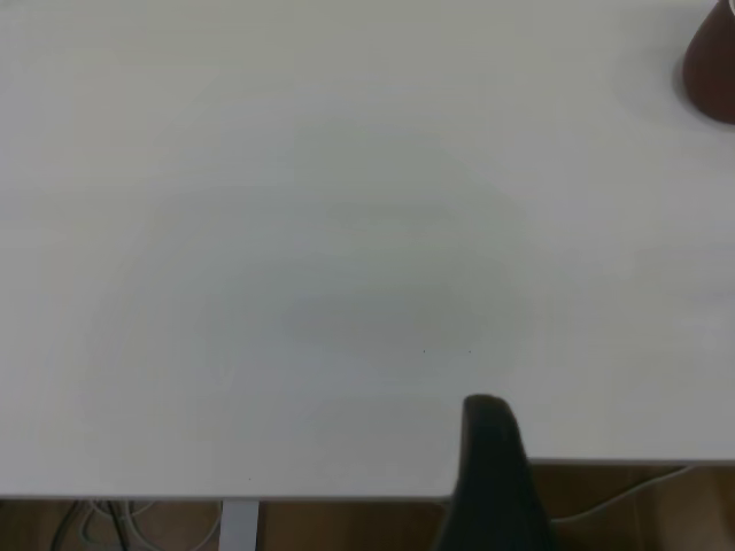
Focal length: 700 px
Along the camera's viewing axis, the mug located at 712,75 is 541 millimeters out.
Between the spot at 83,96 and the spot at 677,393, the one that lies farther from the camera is the spot at 83,96.
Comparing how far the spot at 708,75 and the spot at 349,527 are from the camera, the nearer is the spot at 708,75.
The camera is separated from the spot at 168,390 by 473 millimeters.
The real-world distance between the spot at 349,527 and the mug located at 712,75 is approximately 801 millimeters.
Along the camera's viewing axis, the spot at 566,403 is 471 millimeters out.
